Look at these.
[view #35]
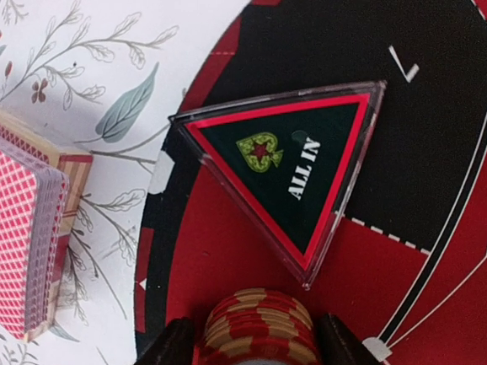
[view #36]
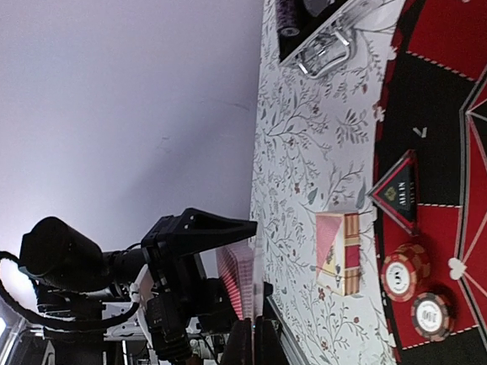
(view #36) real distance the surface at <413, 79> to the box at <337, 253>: 19.2 centimetres
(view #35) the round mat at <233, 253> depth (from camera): 9.5 centimetres
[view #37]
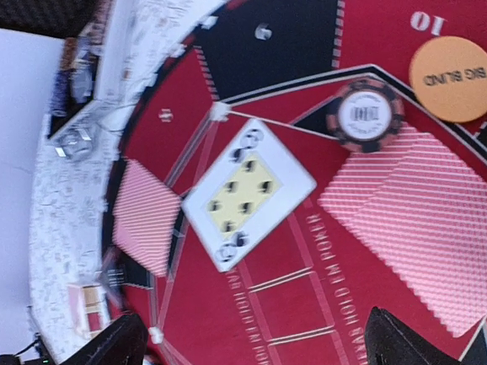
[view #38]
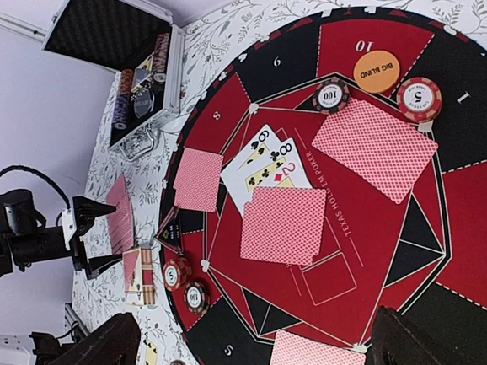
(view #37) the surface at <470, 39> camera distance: 10.8 centimetres
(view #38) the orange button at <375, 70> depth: 24.7 centimetres
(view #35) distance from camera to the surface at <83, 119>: 10.2 centimetres
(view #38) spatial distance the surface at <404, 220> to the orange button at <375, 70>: 14.5 centimetres
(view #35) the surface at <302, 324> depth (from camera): 8.1 centimetres
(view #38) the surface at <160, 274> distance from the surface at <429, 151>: 38.3 centimetres
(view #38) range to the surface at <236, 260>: 31.7 centimetres
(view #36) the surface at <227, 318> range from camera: 25.4 centimetres
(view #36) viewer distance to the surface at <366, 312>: 26.7 centimetres
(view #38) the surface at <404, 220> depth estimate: 21.1 centimetres
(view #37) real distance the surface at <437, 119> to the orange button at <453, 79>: 2.4 centimetres
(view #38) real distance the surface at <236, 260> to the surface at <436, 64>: 29.3 centimetres
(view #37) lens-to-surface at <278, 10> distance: 18.4 centimetres
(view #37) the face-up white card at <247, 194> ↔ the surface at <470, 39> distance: 16.6 centimetres
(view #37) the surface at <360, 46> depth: 14.7 centimetres
